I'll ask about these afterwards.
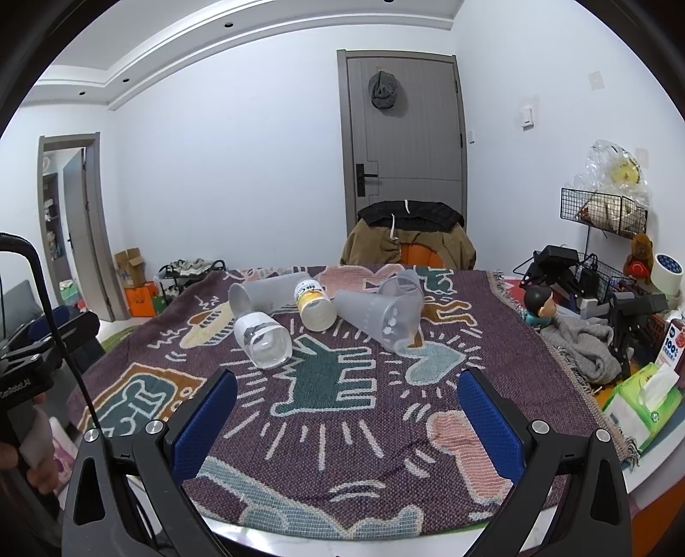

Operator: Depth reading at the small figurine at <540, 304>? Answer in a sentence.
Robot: The small figurine at <540, 304> has a depth from the camera of 0.37 metres.
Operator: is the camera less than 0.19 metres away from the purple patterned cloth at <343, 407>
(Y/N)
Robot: N
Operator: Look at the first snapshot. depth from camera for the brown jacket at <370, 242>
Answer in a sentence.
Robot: The estimated depth of the brown jacket at <370, 242> from the camera is 1.18 metres.
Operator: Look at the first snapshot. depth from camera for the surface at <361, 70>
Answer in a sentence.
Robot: Relative to the camera, the surface at <361, 70> sits at a depth of 1.36 metres.
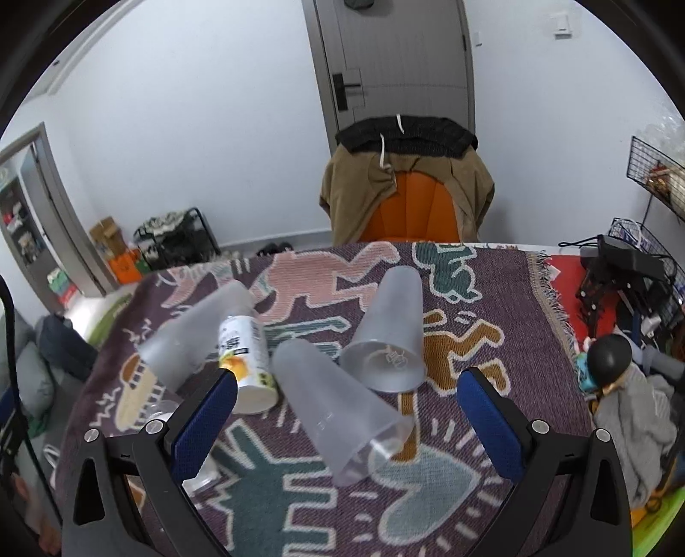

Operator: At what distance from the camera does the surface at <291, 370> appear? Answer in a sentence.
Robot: Seen from the camera, the surface at <291, 370> lies at a depth of 0.25 metres.
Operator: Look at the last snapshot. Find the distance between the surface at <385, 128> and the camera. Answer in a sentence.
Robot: From the lens, the surface at <385, 128> is about 0.78 metres away.
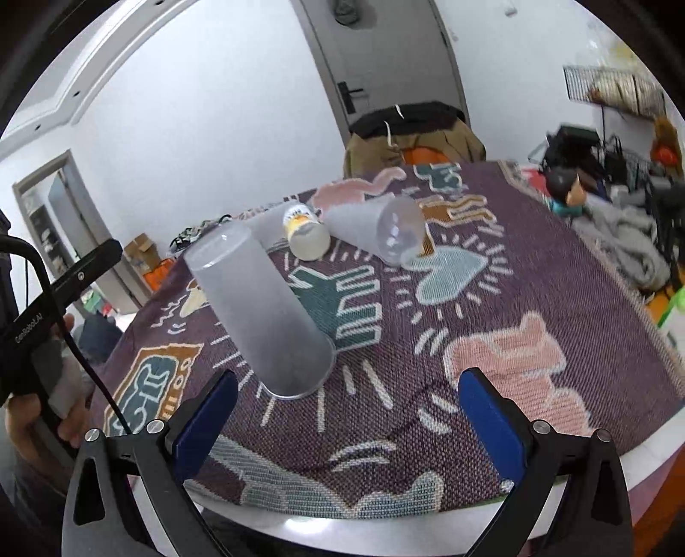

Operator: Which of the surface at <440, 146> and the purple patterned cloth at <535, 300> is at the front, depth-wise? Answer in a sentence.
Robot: Of the two, the surface at <440, 146> and the purple patterned cloth at <535, 300>, the one nearest the camera is the purple patterned cloth at <535, 300>.
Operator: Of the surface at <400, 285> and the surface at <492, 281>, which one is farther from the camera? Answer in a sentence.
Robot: Seen from the camera, of the surface at <492, 281> and the surface at <400, 285> the further one is the surface at <400, 285>.
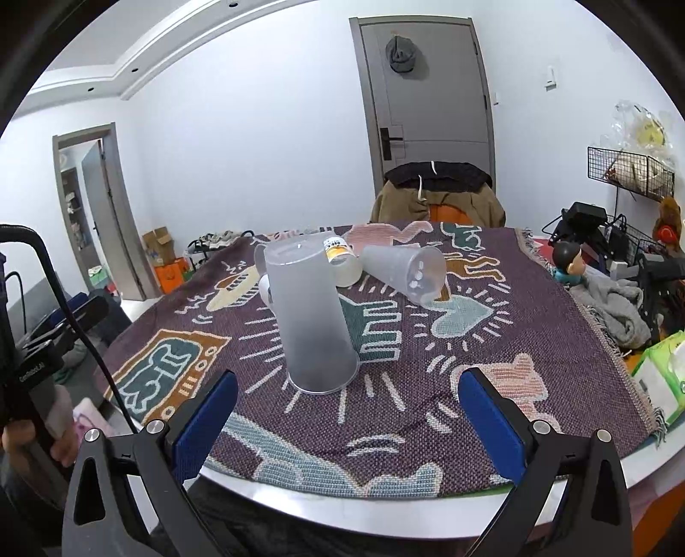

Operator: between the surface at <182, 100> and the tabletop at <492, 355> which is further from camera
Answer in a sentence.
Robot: Given the surface at <182, 100> and the tabletop at <492, 355>, the farther one from the lens is the surface at <182, 100>.
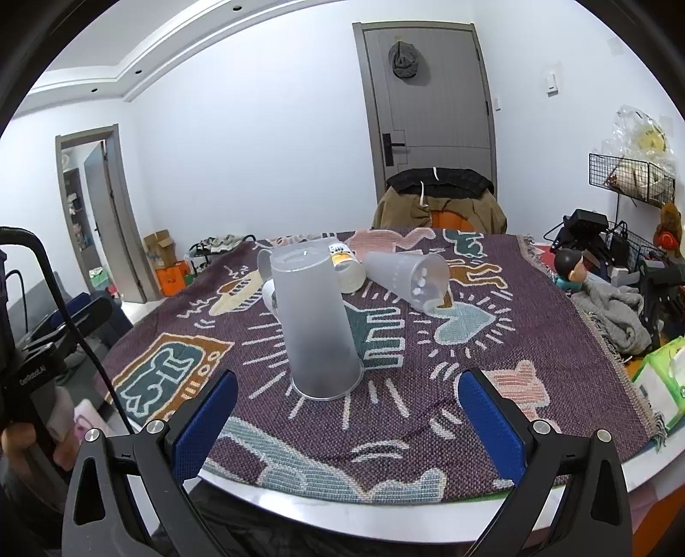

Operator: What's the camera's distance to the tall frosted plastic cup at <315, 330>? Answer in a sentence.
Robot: By my estimate, the tall frosted plastic cup at <315, 330> is 0.24 metres from the camera.
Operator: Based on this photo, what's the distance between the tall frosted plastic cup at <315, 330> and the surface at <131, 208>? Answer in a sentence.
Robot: Taking depth into account, the tall frosted plastic cup at <315, 330> and the surface at <131, 208> are 3.05 metres apart.
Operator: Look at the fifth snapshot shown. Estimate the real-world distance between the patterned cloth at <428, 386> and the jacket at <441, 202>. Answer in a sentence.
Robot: The Euclidean distance from the patterned cloth at <428, 386> to the jacket at <441, 202> measures 1.04 metres.
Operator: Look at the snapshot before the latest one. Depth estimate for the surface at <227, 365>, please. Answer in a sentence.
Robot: The photo places the surface at <227, 365> at a depth of 0.32 metres.
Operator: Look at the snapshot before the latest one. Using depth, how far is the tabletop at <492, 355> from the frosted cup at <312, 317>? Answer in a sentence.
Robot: The Euclidean distance from the tabletop at <492, 355> to the frosted cup at <312, 317> measures 0.20 metres.
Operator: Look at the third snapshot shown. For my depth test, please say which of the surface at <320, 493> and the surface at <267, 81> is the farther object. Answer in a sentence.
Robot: Between the surface at <320, 493> and the surface at <267, 81>, the one lying at greater depth is the surface at <267, 81>.
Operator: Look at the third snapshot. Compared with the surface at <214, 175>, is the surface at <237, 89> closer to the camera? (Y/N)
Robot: Y
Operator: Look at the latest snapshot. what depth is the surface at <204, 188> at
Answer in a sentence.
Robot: The z-distance from the camera to the surface at <204, 188> is 1.94 metres.
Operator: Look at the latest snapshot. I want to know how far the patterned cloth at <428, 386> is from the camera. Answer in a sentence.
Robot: The patterned cloth at <428, 386> has a depth from the camera of 0.25 metres.
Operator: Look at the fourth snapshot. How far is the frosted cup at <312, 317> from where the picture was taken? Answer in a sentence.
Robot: The camera is separated from the frosted cup at <312, 317> by 0.24 metres.
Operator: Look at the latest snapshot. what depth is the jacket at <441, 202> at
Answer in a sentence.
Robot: The camera sees the jacket at <441, 202> at a depth of 1.09 metres.
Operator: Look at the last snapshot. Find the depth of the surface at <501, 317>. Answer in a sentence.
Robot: The z-distance from the camera to the surface at <501, 317> is 0.34 metres.
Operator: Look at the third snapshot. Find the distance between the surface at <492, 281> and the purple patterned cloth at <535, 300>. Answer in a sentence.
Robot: The segment joining the surface at <492, 281> and the purple patterned cloth at <535, 300> has a length of 0.06 metres.
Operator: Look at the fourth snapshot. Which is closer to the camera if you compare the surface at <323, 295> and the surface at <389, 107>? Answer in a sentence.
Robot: Looking at the surface at <323, 295> and the surface at <389, 107>, the camera sits closer to the surface at <323, 295>.
